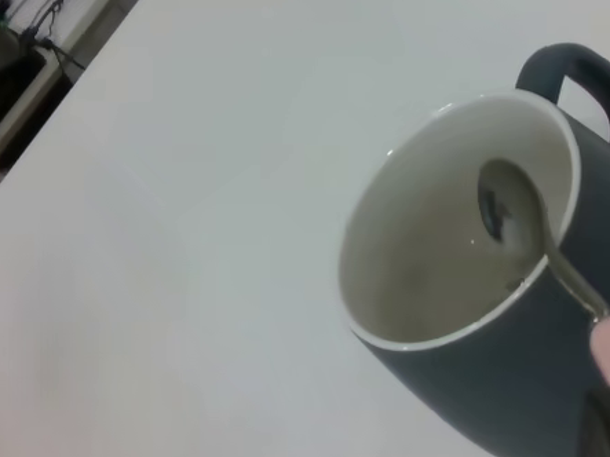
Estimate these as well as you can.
Query: The spot at (361, 24) — depth in centimetres? Tell me briefly.
Result: I'd say 48.5 centimetres.
Query: The spot at (365, 355) — depth in centimetres? Tell me briefly.
Result: I'd say 34.3 centimetres.
Query: The spot at (550, 143) — depth in centimetres? Tell me briefly.
Result: I'd say 21.2 centimetres.
Query: The spot at (132, 443) — depth in centimetres? Tell me briefly.
Result: I'd say 43.2 centimetres.
Query: The spot at (37, 370) — depth in centimetres? Tell me briefly.
Result: I'd say 55.4 centimetres.
Query: The spot at (539, 300) — depth in centimetres? Tell me briefly.
Result: I'd say 18.9 centimetres.
